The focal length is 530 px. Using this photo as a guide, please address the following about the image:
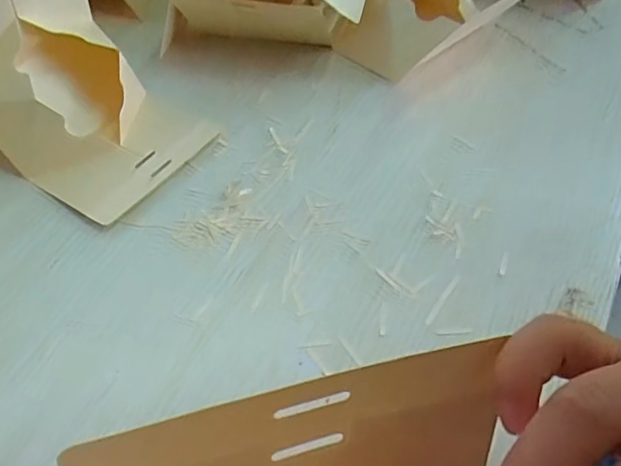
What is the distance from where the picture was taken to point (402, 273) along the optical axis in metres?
0.34

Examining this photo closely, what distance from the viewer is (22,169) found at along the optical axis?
379 millimetres

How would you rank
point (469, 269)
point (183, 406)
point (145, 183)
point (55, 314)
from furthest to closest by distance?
point (145, 183)
point (469, 269)
point (55, 314)
point (183, 406)

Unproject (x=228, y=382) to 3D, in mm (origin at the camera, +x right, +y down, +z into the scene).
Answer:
(-45, 82, 286)

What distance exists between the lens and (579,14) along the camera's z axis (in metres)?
0.53

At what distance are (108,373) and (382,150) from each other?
0.813 ft

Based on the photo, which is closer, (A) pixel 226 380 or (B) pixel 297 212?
(A) pixel 226 380

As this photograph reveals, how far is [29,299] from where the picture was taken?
1.030 feet

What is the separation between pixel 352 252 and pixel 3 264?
0.758 feet

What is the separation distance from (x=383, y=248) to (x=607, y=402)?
0.23 metres

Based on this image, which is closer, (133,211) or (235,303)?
(235,303)

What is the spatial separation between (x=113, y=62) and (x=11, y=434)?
26.4cm

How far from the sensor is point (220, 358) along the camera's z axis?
0.30 meters

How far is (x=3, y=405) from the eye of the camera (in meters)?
0.27

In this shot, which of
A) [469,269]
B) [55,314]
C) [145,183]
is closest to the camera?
[55,314]

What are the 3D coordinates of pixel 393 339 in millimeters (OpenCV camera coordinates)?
(47, 62, 308)

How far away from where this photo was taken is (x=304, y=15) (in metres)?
0.42

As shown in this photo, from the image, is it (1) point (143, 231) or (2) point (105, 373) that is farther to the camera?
(1) point (143, 231)

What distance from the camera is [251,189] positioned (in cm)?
37.7

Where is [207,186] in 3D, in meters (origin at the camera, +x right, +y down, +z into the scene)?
(-0.076, -0.034, 0.382)

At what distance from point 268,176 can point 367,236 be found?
87mm

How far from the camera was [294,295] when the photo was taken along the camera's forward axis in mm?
325

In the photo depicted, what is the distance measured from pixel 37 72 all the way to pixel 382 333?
32.1 cm
